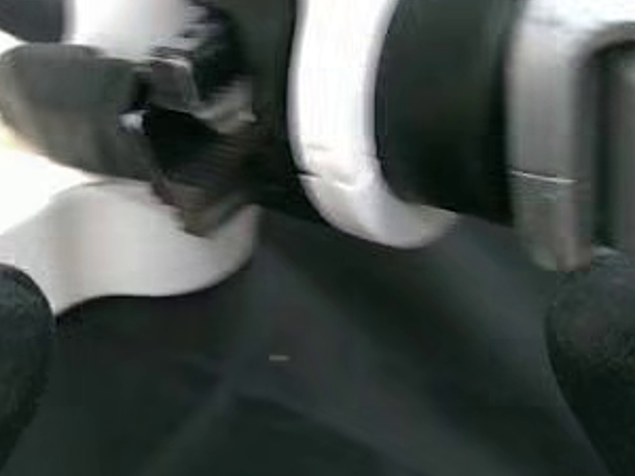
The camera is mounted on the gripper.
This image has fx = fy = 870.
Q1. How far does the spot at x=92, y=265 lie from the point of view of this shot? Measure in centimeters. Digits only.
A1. 20.7

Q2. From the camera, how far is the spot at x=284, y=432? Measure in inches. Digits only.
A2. 7.5

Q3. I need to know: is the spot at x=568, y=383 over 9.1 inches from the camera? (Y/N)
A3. N

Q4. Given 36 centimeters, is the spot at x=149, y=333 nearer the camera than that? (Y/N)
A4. Y

